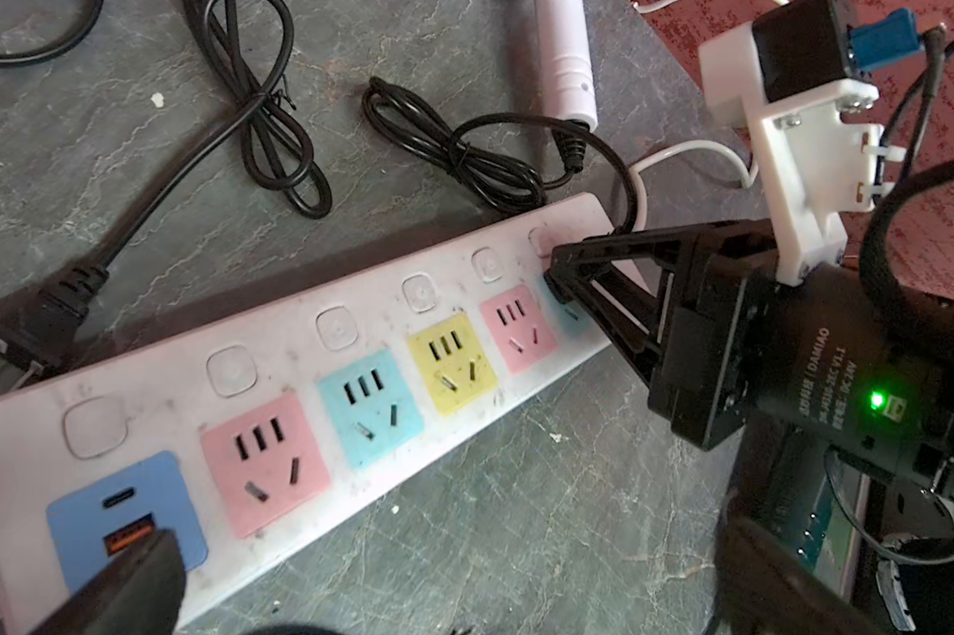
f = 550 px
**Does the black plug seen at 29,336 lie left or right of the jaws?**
Left

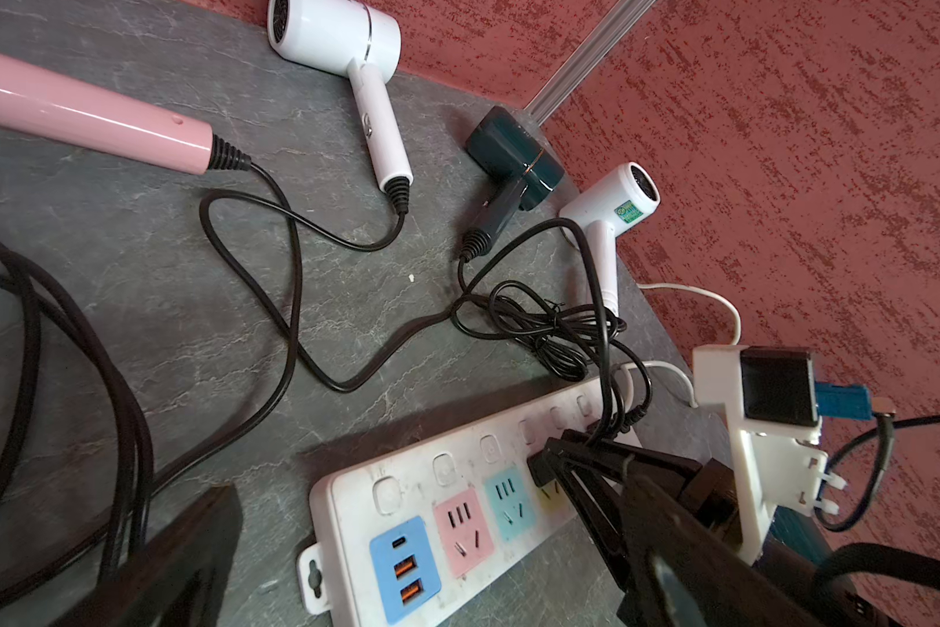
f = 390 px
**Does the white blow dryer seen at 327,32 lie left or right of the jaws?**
Left

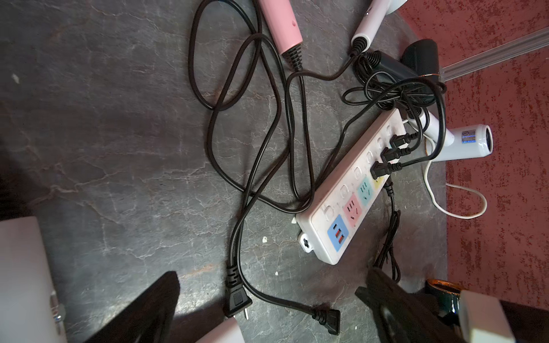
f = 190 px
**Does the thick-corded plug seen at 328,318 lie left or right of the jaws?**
Right

